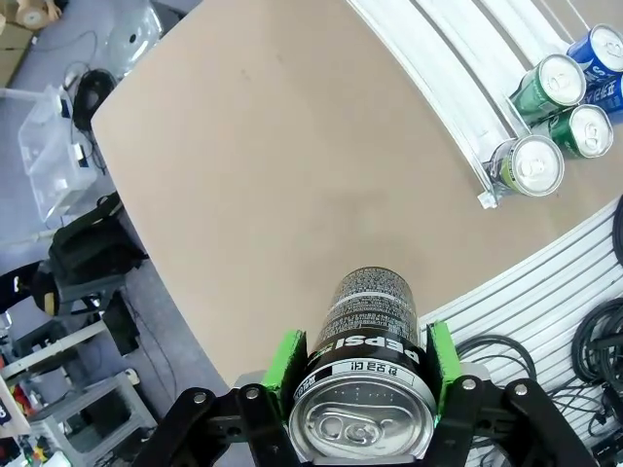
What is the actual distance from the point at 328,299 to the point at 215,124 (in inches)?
11.97

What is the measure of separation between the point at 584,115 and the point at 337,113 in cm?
30.0

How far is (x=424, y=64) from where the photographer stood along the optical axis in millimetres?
391

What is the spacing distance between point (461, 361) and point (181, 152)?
23.96 inches

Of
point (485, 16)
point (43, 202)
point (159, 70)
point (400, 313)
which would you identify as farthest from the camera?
point (43, 202)

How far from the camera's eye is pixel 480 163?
1.283 feet

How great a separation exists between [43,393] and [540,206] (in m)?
3.758

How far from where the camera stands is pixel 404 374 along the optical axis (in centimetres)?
10.3

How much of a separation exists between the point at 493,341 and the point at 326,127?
471 mm

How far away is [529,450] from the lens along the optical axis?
0.073 meters

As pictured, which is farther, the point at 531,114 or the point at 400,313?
the point at 531,114

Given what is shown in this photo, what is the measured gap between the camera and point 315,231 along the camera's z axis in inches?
18.80

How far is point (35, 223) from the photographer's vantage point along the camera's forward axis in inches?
72.86

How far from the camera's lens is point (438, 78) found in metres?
0.390

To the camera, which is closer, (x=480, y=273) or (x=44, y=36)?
(x=480, y=273)

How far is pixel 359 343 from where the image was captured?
11.7 centimetres

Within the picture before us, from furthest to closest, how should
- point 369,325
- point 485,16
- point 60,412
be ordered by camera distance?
point 60,412 > point 485,16 > point 369,325

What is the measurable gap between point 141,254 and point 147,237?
4.105 ft

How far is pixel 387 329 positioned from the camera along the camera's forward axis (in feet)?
0.429

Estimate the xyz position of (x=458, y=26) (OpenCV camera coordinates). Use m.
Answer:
(0.189, -0.271, 0.368)

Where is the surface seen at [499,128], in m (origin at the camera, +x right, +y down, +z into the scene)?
(0.232, -0.134, 0.378)

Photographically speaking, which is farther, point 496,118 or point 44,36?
point 44,36

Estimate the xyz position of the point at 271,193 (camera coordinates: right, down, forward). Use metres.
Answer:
(-0.056, -0.062, 0.486)
